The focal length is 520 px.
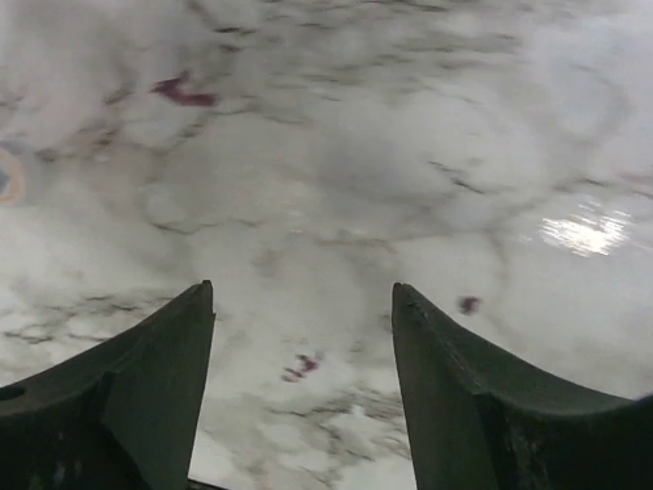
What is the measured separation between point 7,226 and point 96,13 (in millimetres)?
117

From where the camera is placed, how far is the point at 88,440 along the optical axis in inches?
2.82

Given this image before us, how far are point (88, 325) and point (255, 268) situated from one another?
100 mm

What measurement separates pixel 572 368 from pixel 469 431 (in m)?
0.17

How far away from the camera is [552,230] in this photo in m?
0.20

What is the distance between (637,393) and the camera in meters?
0.22

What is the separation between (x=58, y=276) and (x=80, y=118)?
83 millimetres

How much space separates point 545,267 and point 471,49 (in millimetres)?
89

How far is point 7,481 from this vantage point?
0.181 feet

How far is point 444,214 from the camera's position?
0.21 m

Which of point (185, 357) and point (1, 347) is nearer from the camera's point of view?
point (185, 357)

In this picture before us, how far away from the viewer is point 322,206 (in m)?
0.21

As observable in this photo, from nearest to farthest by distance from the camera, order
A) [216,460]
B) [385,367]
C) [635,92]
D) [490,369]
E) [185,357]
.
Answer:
[490,369] → [185,357] → [635,92] → [385,367] → [216,460]

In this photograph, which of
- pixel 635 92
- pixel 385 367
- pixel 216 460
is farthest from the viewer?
pixel 216 460

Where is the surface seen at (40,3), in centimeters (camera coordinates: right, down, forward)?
(-11.9, -10.0, 20.7)

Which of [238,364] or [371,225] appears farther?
[238,364]

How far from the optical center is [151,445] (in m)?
0.10

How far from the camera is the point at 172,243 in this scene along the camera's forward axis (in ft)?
0.77

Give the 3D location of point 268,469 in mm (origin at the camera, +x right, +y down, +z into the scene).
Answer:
(-31, 118, 274)

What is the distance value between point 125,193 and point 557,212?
183 millimetres

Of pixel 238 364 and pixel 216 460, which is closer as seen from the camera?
pixel 238 364

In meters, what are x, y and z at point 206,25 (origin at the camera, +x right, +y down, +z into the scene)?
(-0.047, -0.086, 0.197)

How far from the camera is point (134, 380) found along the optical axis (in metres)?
0.09
